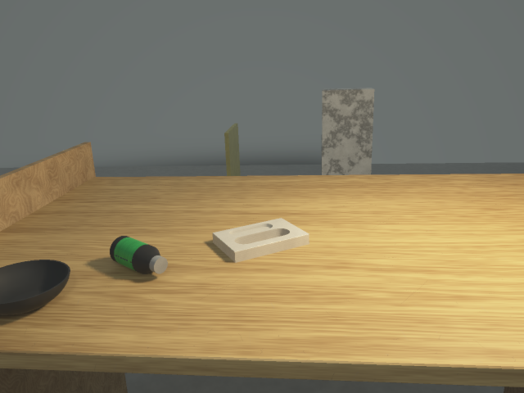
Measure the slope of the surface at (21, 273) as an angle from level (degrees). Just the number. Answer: 56
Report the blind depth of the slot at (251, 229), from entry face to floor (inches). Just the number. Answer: 0.3
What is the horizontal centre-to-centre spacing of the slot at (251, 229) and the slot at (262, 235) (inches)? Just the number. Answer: 1.8
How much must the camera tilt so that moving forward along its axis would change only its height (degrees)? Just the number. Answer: 73
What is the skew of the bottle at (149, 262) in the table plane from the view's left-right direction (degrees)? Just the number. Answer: 40
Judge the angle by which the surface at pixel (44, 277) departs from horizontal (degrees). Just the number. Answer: 43
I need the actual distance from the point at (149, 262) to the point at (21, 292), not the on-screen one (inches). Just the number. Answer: 8.5
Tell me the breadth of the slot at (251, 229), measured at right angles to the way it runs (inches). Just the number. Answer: 1.3
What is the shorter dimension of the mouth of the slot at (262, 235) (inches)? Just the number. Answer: 1.6
